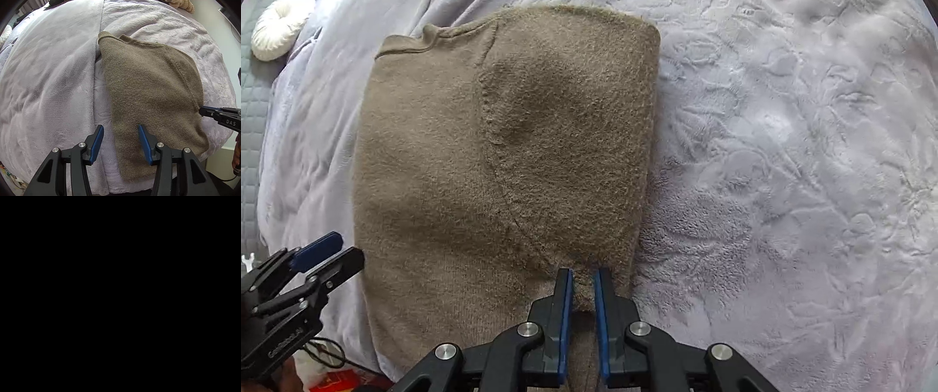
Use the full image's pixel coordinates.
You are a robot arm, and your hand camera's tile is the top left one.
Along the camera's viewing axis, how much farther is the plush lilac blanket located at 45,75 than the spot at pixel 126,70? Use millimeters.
My estimate is 20 mm.
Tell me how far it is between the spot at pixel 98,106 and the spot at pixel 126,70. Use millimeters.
Straight line: 75 mm.
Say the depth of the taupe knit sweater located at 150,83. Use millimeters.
Somewhere near 137 mm.
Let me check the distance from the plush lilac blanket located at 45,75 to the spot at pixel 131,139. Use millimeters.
223 mm or so.
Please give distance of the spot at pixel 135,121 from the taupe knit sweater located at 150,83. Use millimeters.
Close to 63 mm.
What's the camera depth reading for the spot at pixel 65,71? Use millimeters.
Roughly 159 mm.
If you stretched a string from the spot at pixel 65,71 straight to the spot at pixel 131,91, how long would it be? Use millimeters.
That's roughly 141 mm.
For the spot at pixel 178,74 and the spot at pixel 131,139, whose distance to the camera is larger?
The spot at pixel 178,74 sits farther back.
